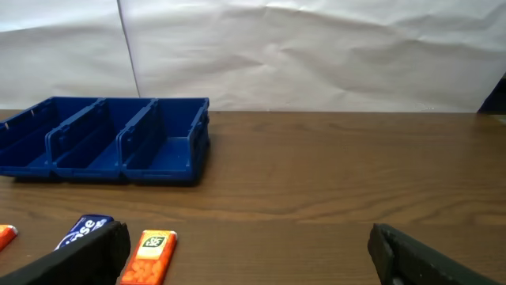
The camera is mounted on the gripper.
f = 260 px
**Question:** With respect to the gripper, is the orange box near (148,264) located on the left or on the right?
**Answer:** left

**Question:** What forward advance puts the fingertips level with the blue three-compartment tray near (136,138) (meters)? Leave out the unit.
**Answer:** 0.263

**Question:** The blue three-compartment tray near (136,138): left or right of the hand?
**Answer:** left

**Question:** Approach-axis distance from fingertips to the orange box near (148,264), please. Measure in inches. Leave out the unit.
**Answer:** 3.7

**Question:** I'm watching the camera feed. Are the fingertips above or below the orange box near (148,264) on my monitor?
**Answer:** above

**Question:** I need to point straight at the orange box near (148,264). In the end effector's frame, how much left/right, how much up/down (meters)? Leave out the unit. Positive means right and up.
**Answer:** -0.105, -0.153

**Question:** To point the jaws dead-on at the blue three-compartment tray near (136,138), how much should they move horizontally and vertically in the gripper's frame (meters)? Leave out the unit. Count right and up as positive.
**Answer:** -0.175, -0.099

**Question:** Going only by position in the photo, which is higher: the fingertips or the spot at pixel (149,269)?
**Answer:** the fingertips

